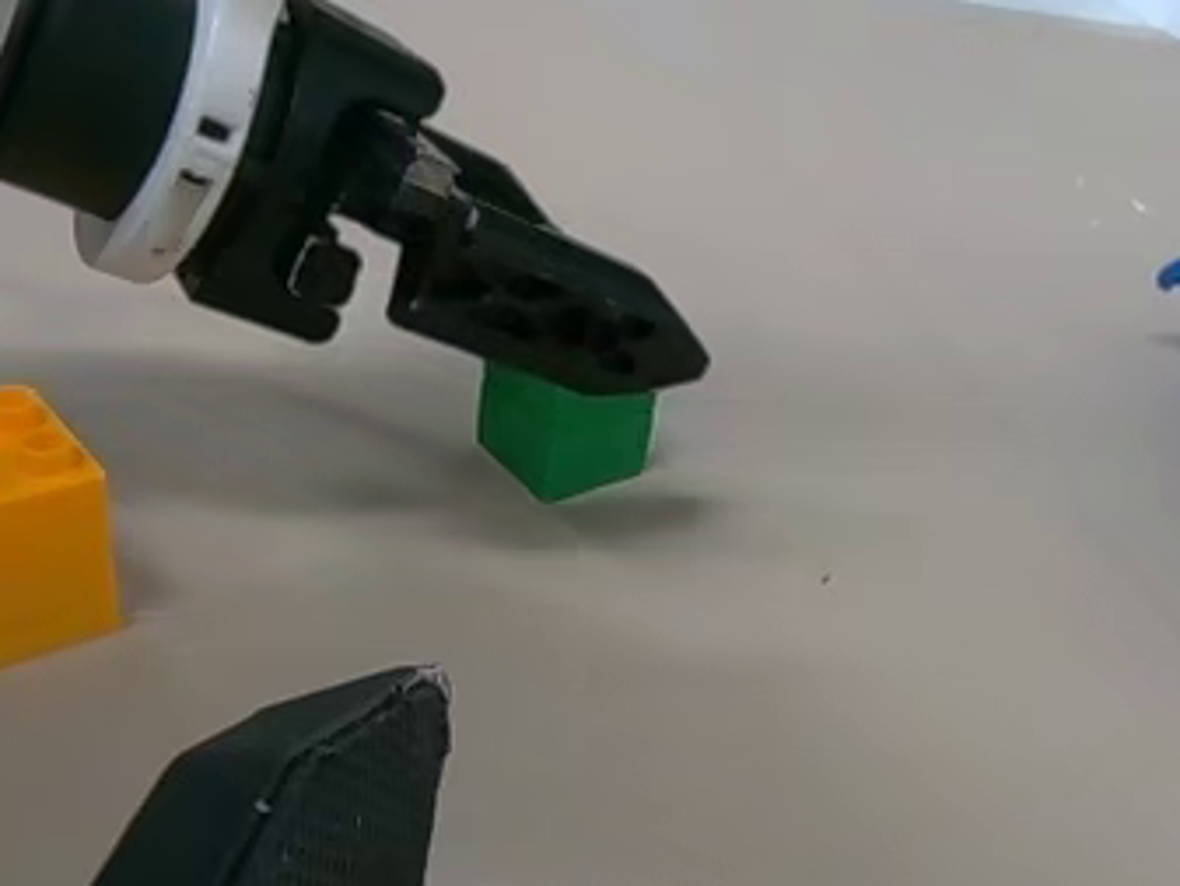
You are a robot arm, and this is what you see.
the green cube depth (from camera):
33.4 centimeters
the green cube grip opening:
2.6 centimeters
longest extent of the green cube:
4.1 centimeters
